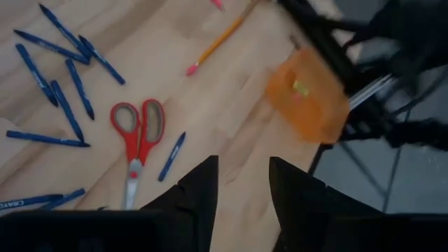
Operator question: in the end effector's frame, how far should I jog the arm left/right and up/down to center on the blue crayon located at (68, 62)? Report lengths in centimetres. left by 22.7 cm, then up by 3.4 cm
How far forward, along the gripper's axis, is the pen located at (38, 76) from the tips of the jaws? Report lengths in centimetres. 19.7 cm
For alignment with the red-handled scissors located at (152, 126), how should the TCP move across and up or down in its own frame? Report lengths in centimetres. left by 12.7 cm, then down by 6.5 cm
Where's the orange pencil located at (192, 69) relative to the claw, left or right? left
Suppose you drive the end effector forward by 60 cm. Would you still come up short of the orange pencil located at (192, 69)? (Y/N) N
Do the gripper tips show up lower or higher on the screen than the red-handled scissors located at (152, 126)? lower
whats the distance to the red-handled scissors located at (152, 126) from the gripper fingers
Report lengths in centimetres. 28.2 cm
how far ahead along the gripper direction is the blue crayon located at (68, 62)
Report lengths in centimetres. 22.5 cm
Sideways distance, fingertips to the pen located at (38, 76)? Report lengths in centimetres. left by 25.3 cm
